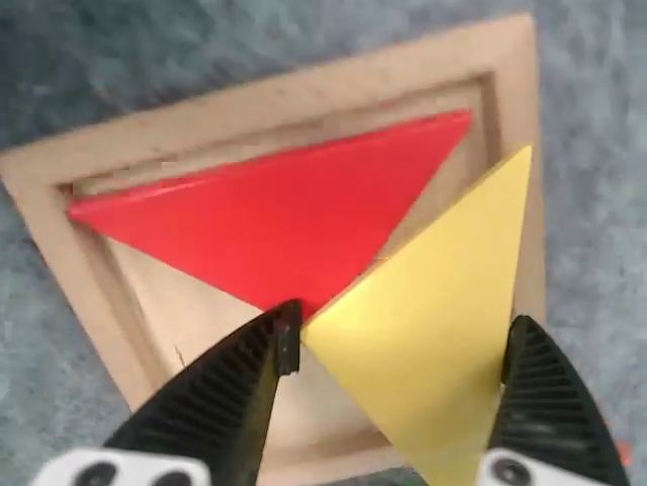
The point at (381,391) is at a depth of 12 centimeters.
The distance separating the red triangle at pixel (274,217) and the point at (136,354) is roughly 6 centimeters.
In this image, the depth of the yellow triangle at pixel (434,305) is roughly 11 centimeters.
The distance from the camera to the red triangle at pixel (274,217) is 12 centimeters.
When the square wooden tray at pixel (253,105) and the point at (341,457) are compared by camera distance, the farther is the point at (341,457).
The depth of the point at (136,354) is 13 centimeters.
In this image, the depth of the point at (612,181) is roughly 12 centimeters.
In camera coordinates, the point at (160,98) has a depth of 11 centimeters.
